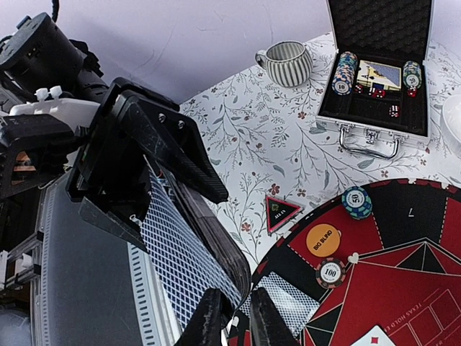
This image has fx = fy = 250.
what move, relative to the hand itself, reaches the mug
In inches, please. right: 4.3, then up: 3.7, then forward: 16.7
Tool tip moves 5 inches along its heading. Still short of the card seen at column 372, row 335 afterwards? Answer yes or no. no
For the fingers to point straight at the card seen at column 372, row 335, how much horizontal and vertical travel is needed (inches)? right: 7.0, then down: 7.9
